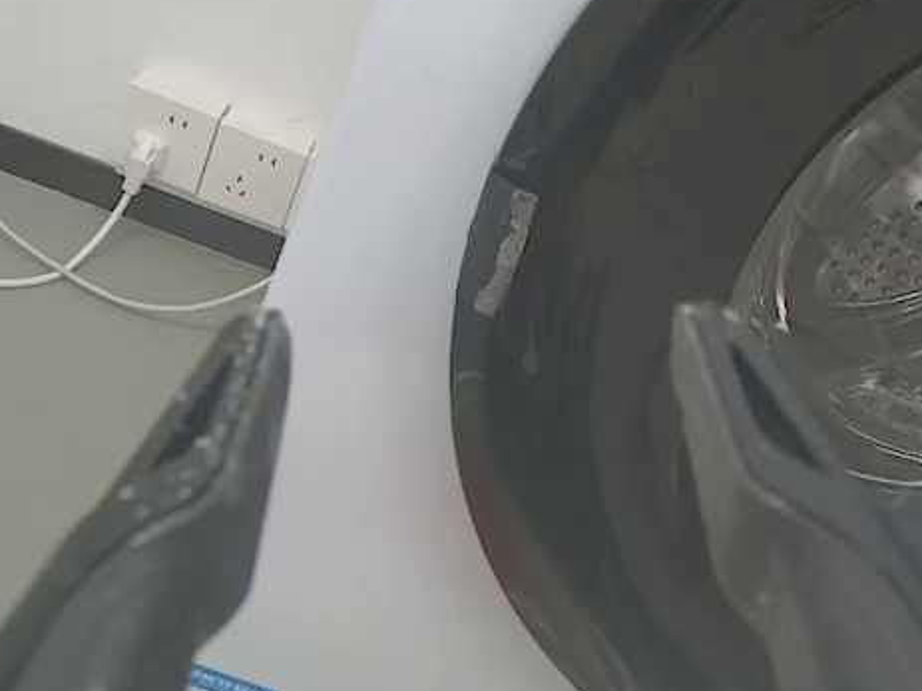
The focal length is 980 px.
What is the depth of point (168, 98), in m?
1.002
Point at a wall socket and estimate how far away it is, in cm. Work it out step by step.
Pixel: (257, 158)
Edge pixels: (238, 214), (273, 119)
Size in the image = sqrt((273 - 238)**2 + (214 - 119)**2) = 101 px
Physical size ~ 11.3 cm
Depth = focal length * physical size / size in the image = 980 * 11.3 / 101 = 109.6 cm
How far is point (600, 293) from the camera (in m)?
0.333
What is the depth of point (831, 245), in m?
0.384
